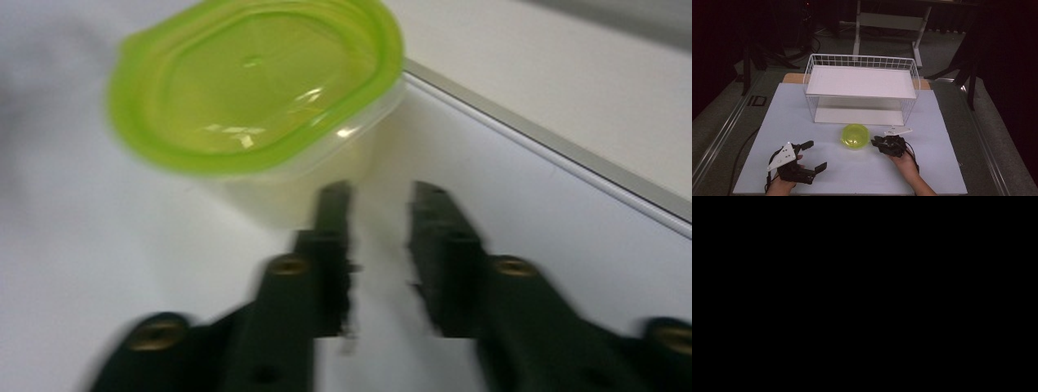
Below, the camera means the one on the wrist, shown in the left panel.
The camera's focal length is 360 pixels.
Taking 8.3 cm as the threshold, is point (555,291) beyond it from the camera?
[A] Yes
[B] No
B
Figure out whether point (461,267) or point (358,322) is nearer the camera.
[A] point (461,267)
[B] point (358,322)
A
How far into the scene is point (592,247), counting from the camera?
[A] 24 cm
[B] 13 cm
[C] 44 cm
B
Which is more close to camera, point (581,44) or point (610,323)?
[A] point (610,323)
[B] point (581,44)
A
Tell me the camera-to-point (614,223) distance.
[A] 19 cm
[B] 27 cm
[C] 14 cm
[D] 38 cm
C
